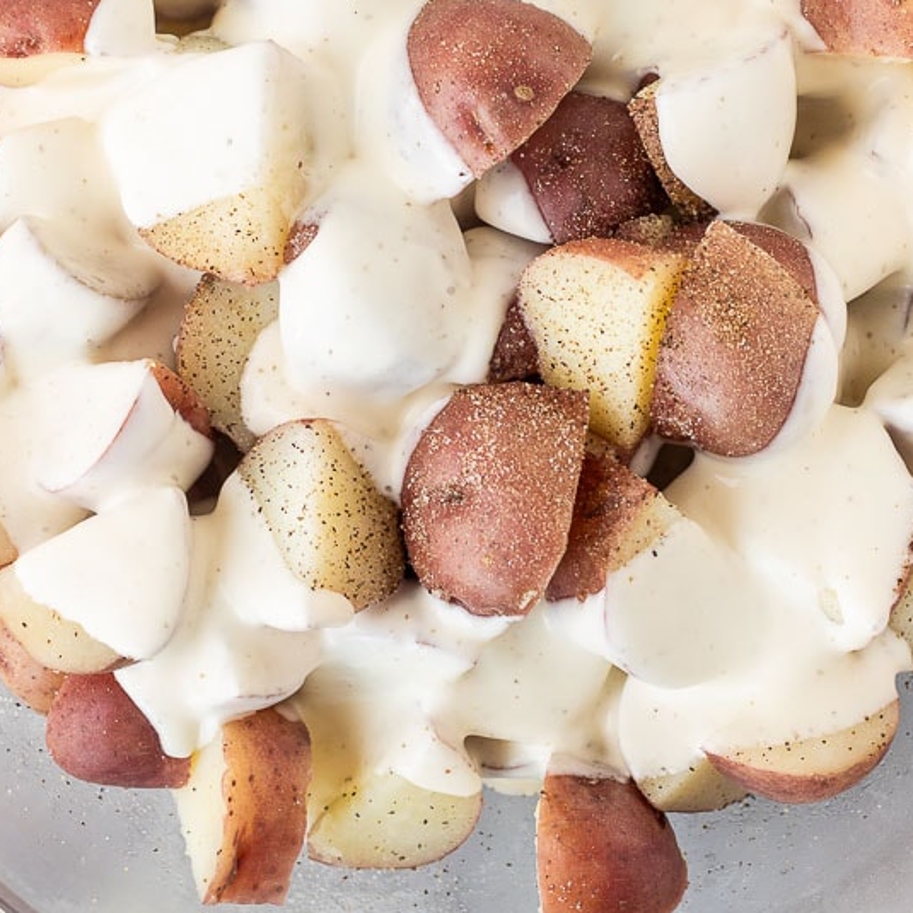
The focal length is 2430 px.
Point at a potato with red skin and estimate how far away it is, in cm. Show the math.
Position in the image: (494, 494)
Opposite edges: (461, 606), (526, 381)
Size in the image = sqrt((526 - 461)^2 + (606 - 381)^2) = 234 px
Physical size ≈ 3.6 cm
Distance = focal length * physical size / size in the image = 2430 * 3.6 / 234 = 37.4 cm
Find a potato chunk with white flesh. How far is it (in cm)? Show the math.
Position in the image: (214, 157)
Opposite edges: (210, 273), (217, 53)
Size in the image = sqrt((217 - 210)^2 + (273 - 53)^2) = 220 px
Physical size ≈ 3.4 cm
Distance = focal length * physical size / size in the image = 2430 * 3.4 / 220 = 37.6 cm
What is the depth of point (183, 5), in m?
0.411
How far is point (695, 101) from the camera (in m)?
0.381
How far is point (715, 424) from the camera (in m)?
0.372
